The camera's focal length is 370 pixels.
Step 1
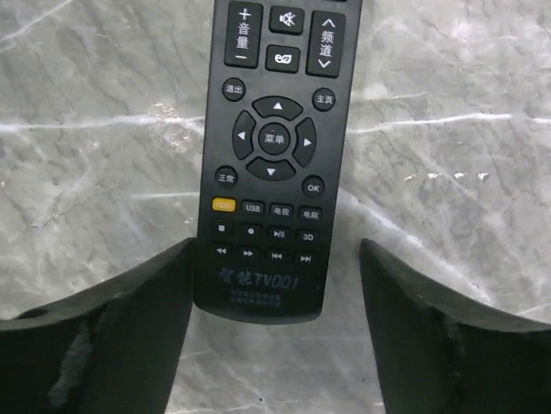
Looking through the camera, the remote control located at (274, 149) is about 5 inches away.
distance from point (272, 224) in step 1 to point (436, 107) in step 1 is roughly 3 inches
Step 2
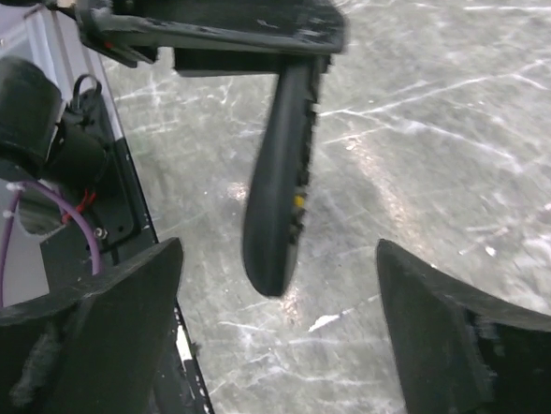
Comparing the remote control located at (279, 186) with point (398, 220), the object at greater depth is point (398, 220).
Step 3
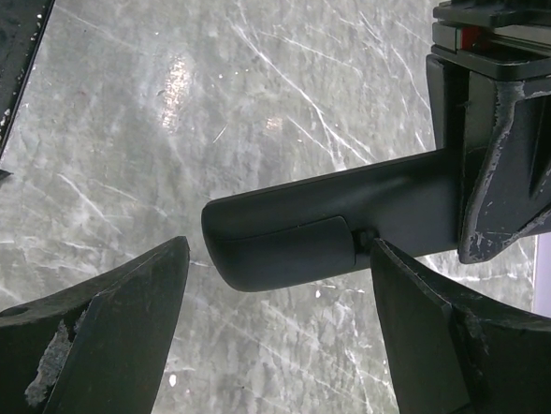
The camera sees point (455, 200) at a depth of 6 inches.
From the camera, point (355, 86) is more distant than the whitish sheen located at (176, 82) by 4 inches.
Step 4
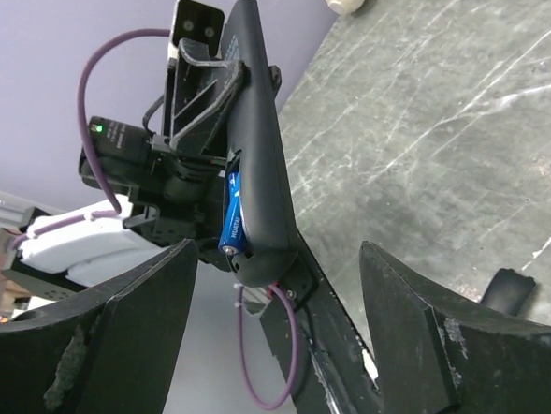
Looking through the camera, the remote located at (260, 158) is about 7 inches away.
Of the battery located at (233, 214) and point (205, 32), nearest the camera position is the battery located at (233, 214).
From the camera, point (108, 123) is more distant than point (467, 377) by 10 inches.
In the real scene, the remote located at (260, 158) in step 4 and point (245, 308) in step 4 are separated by 17 inches, point to point.
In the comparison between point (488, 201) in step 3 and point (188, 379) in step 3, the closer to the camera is point (488, 201) in step 3.
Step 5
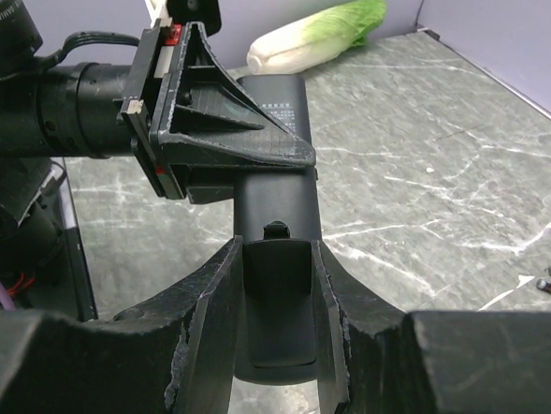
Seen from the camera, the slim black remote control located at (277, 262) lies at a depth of 6 inches.
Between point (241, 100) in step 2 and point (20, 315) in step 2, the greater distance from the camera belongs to point (241, 100) in step 2.
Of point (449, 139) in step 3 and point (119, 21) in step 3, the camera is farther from point (119, 21) in step 3.
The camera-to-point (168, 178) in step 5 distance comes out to 8 inches.
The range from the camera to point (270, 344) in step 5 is 6 inches.
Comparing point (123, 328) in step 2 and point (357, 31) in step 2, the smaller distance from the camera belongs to point (123, 328) in step 2.
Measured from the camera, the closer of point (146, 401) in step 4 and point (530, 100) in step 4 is point (146, 401) in step 4.
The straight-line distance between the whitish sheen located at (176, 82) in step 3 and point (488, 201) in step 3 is 9 inches.
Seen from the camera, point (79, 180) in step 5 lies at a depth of 18 inches.
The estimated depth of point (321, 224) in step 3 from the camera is 6 inches.
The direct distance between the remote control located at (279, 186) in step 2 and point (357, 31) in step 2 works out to 11 inches.
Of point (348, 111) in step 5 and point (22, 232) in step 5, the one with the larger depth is point (348, 111) in step 5.
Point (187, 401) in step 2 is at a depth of 12 inches.
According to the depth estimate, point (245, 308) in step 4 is 22 inches from the camera.
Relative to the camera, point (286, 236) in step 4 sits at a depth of 6 inches.
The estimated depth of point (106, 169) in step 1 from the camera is 6 inches.
